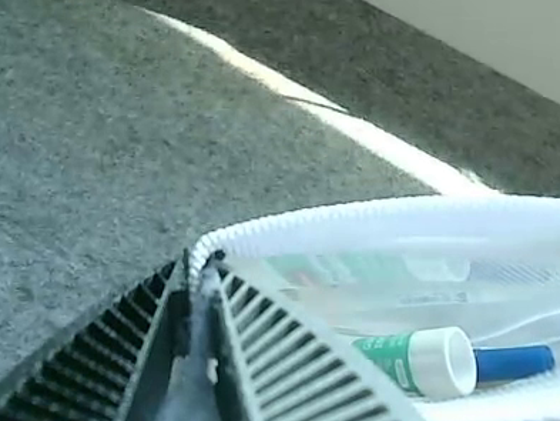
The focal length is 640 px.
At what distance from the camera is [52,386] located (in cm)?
9.5

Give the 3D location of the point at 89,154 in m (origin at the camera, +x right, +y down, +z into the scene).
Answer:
(-0.105, -0.030, 0.344)

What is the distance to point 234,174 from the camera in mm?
371

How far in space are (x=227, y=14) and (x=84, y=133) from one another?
144 millimetres

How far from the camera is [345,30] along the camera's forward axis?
1.525ft

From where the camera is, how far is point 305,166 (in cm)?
39.3

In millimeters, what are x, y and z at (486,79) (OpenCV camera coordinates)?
(151, -97, 490)

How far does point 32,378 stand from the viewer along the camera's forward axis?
0.312 ft

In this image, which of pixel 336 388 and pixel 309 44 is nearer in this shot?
pixel 336 388

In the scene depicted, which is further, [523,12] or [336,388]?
[523,12]

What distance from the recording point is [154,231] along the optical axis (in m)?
0.336

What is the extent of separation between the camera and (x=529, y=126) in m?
0.479

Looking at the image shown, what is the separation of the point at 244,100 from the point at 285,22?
0.274ft

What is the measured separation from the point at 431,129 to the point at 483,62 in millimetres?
93

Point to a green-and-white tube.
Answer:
(428, 361)

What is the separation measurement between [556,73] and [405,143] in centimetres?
14.1

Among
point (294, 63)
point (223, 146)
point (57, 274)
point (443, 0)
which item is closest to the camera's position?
point (57, 274)

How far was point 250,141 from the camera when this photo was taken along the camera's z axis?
38.7cm
